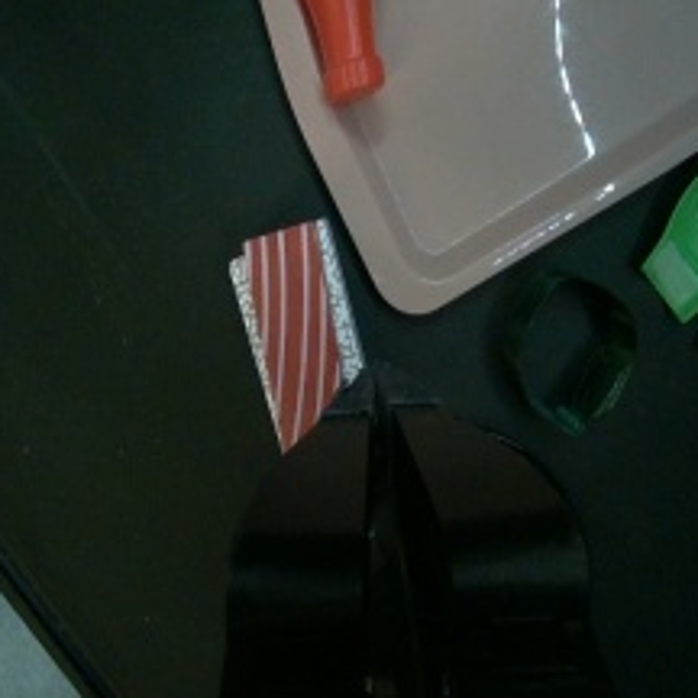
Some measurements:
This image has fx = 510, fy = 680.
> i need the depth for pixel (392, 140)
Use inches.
7.3in from the camera.
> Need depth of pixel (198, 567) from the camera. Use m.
About 0.211m.
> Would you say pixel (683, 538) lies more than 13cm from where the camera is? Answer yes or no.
Yes
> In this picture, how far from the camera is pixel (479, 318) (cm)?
That's 20.2cm.
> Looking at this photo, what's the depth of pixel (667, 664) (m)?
Roughly 0.222m.
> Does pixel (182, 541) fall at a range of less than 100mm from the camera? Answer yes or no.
No
